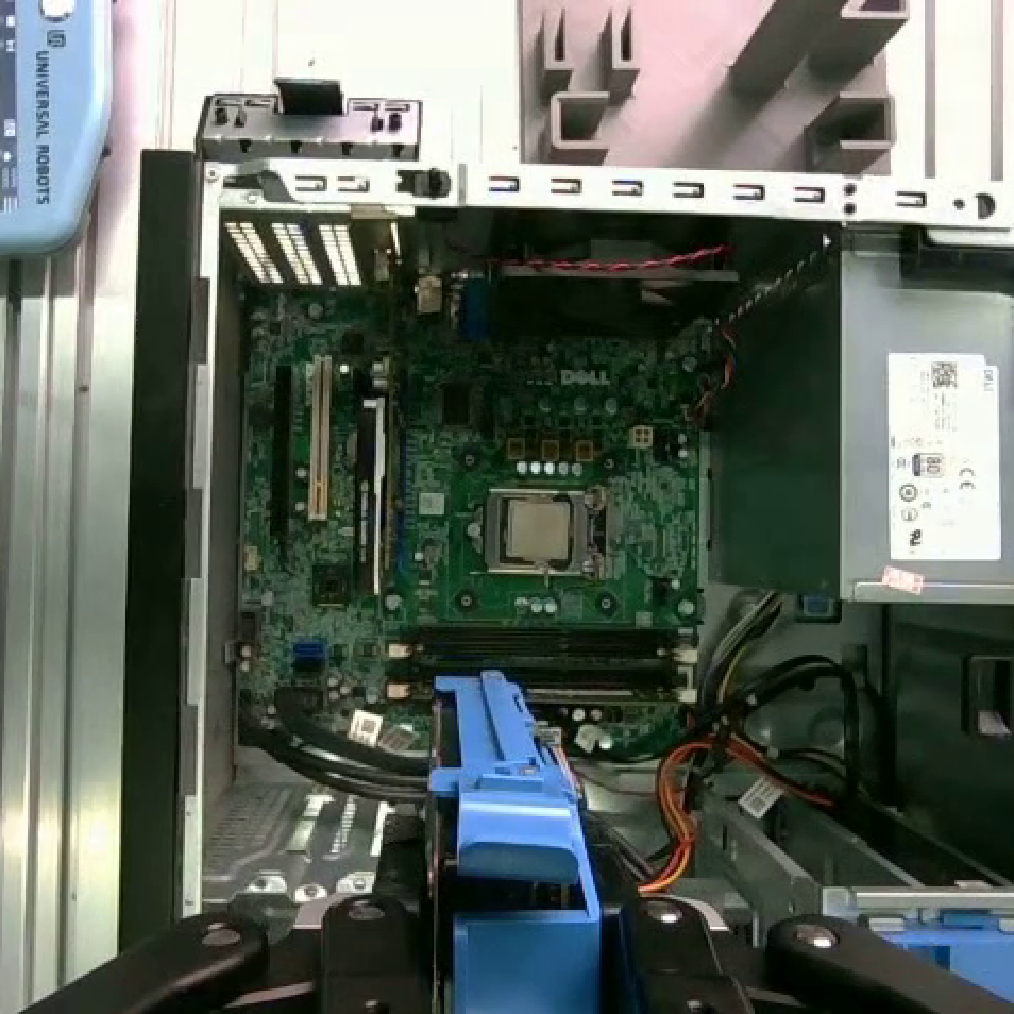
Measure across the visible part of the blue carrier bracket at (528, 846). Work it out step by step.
True size ~ 1.8 cm
Edge pixels: (458, 854), (583, 841)
Apparent size = sqrt((583 - 458)**2 + (854 - 841)**2) = 126 px
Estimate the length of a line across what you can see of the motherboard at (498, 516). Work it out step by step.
True size ~ 24.1 cm
Edge pixels: (246, 512), (698, 520)
Apparent size = sqrt((698 - 246)**2 + (520 - 512)**2) = 452 px
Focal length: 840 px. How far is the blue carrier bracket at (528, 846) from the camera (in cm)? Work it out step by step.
Depth = focal length * true size / apparent size = 840 * 1.8 / 126 = 12.0 cm
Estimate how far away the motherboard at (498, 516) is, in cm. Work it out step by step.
Depth = focal length * true size / apparent size = 840 * 24.1 / 452 = 44.8 cm
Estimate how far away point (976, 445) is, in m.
0.31
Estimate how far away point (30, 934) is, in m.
0.46
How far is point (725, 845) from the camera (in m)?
0.39
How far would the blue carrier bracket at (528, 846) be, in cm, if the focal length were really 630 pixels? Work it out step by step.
Depth = focal length * true size / apparent size = 630 * 1.8 / 126 = 9.0 cm
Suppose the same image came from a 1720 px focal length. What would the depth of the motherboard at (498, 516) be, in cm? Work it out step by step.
Depth = focal length * true size / apparent size = 1720 * 24.1 / 452 = 91.7 cm
